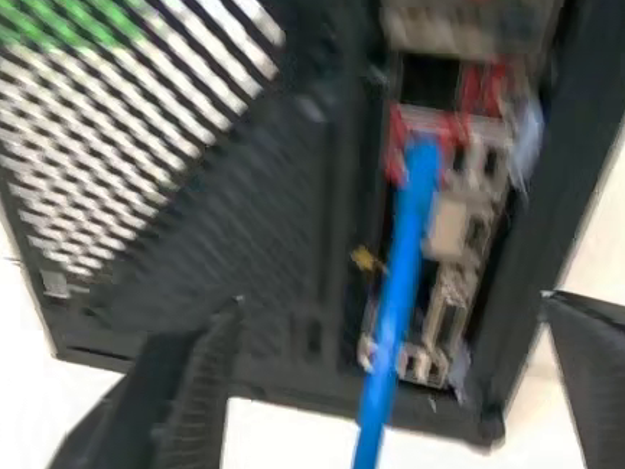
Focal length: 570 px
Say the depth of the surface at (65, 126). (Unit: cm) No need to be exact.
approx. 18 cm

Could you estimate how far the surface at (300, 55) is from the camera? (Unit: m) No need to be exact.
approx. 0.15 m

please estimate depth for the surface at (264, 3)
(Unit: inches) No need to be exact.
approx. 6 in

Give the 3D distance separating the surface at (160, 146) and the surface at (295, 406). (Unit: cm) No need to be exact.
approx. 12 cm

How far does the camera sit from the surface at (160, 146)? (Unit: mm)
approx. 174 mm

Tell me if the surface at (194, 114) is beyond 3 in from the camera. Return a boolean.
true

